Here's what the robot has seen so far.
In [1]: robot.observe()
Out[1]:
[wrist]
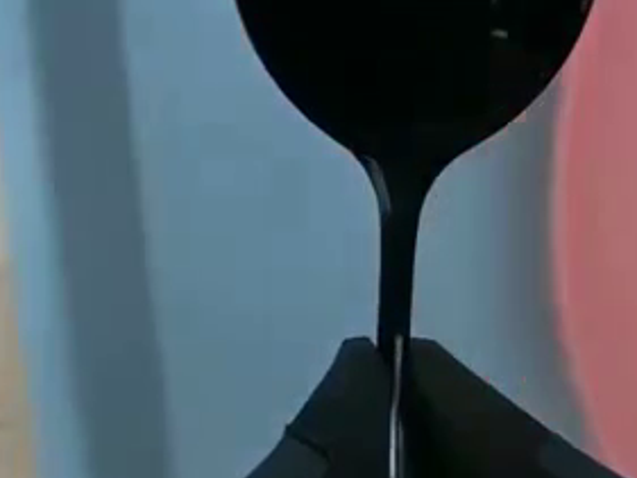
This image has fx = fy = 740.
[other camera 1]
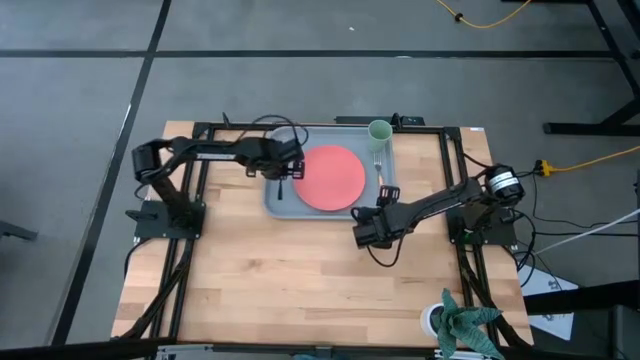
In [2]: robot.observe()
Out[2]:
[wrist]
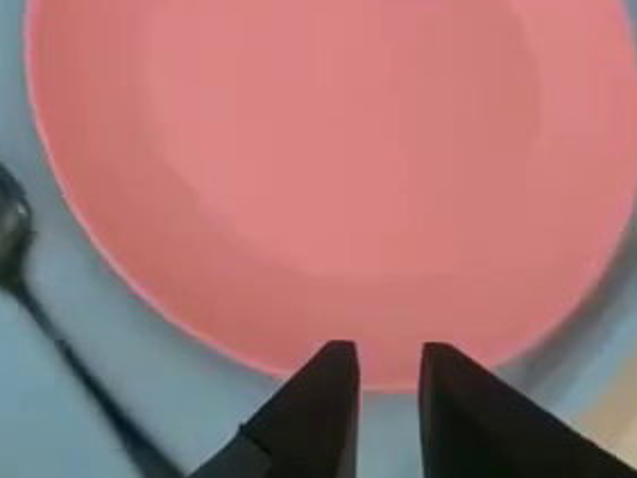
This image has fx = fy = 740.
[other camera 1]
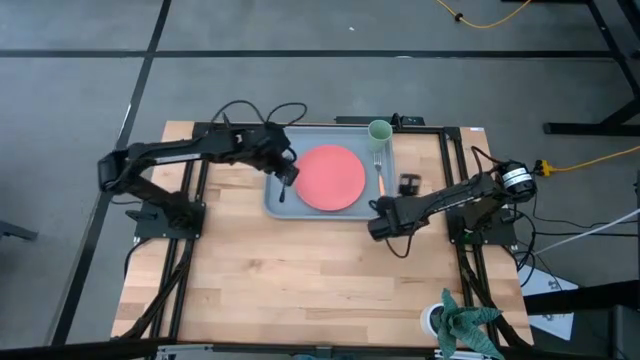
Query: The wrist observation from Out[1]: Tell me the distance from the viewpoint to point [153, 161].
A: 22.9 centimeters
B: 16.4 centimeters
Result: B
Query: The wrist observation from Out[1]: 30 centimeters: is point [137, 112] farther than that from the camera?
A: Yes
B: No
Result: B
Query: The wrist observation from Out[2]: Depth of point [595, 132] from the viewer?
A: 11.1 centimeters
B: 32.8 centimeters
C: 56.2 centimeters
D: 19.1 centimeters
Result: B
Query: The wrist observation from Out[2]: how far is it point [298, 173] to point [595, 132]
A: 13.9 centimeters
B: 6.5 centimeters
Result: A
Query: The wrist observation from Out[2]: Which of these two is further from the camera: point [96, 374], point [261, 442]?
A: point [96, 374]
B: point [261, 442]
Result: A
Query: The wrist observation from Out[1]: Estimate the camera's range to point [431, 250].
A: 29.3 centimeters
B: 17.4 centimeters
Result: B
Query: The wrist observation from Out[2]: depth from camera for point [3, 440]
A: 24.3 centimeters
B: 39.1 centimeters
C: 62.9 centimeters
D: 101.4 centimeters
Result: A
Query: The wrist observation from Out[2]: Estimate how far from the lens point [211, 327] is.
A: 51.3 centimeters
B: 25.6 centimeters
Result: B
